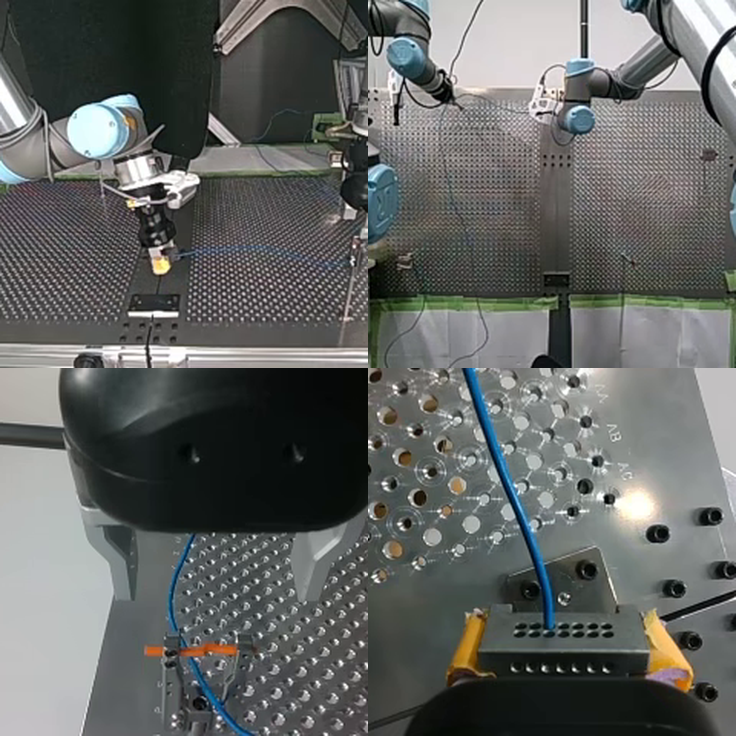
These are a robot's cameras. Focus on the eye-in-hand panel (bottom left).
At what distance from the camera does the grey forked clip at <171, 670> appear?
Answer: 6.7 in
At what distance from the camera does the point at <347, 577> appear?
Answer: 16.6 in
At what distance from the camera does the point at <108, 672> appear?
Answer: 13.5 in
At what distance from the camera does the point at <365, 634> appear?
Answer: 14.9 in
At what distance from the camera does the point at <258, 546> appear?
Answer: 17.7 in
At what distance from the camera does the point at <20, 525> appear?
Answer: 19.3 in
